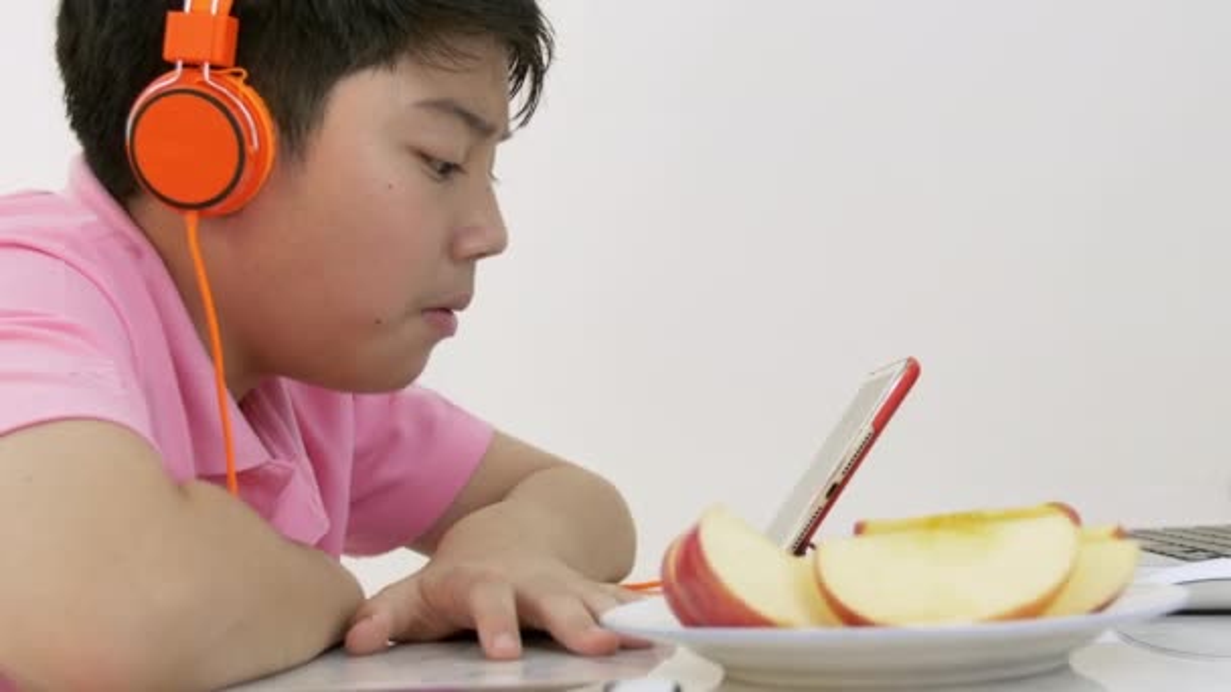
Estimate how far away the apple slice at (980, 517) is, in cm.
113.9
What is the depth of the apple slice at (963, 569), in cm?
108.8
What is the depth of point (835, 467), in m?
1.338
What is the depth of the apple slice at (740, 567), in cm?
110.2
